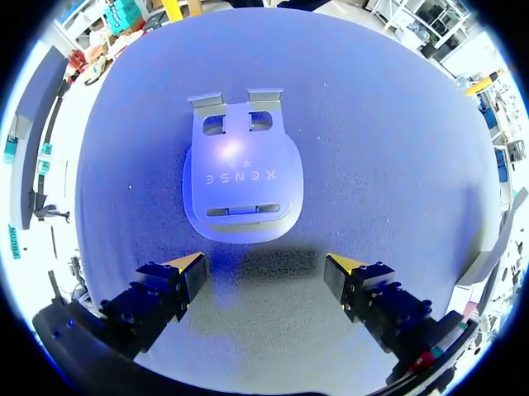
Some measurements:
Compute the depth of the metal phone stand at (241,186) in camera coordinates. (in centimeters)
9.8 cm

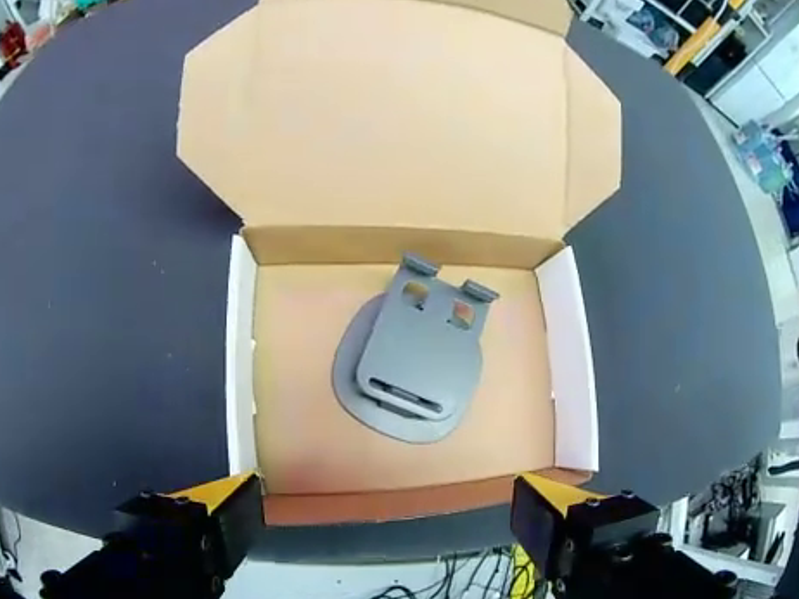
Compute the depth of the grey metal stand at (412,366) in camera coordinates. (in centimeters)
19.0 cm

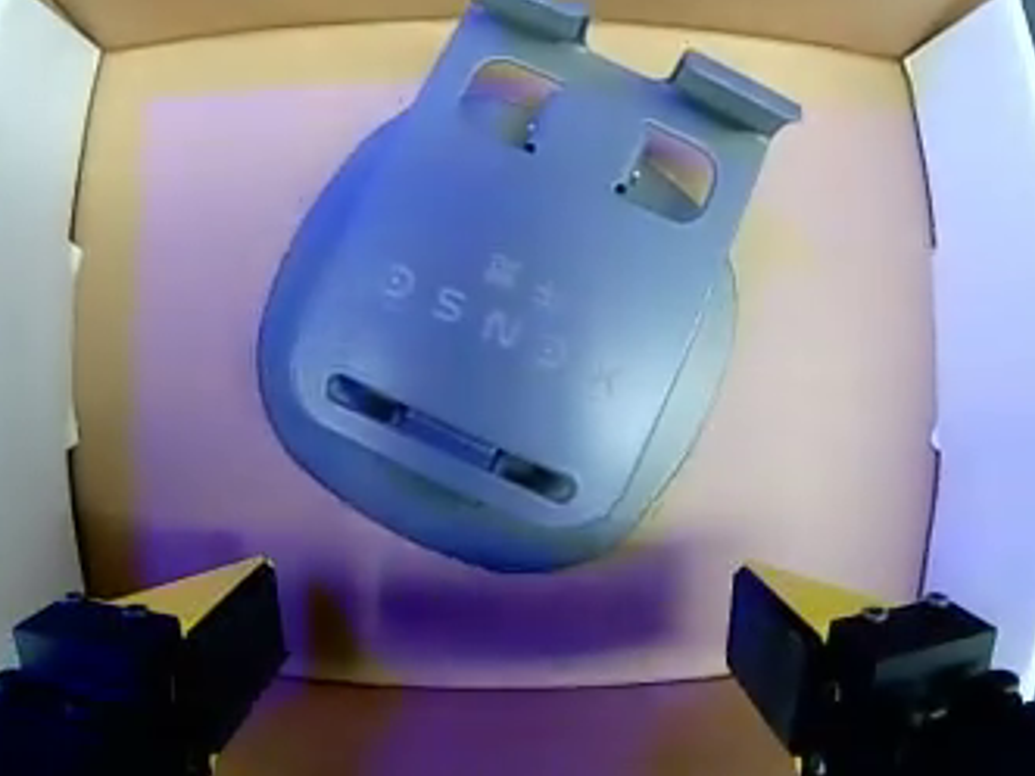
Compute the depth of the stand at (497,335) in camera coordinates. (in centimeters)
9.8 cm

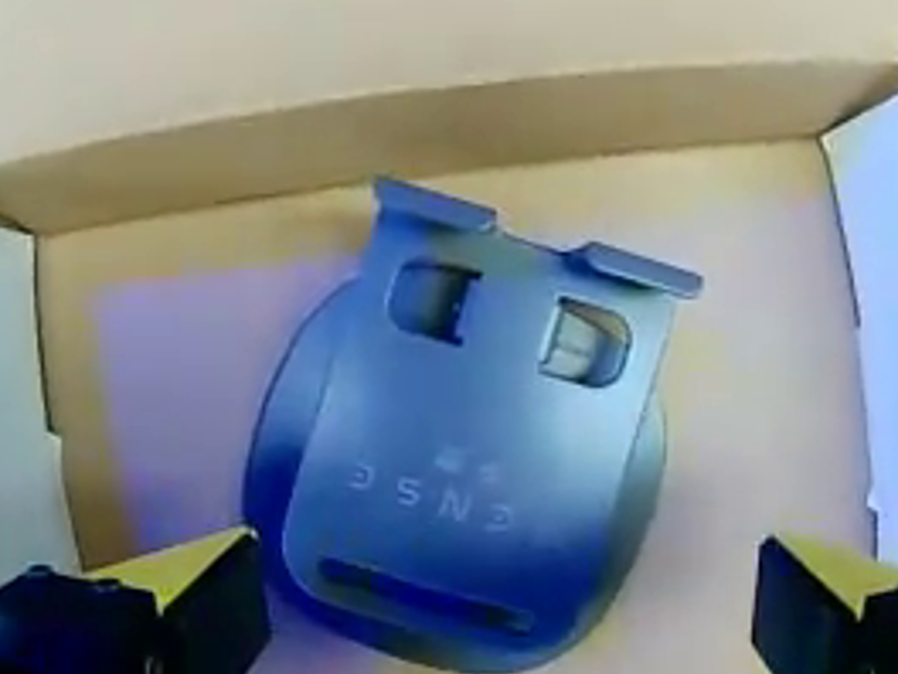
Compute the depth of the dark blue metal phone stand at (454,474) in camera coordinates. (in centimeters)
12.2 cm

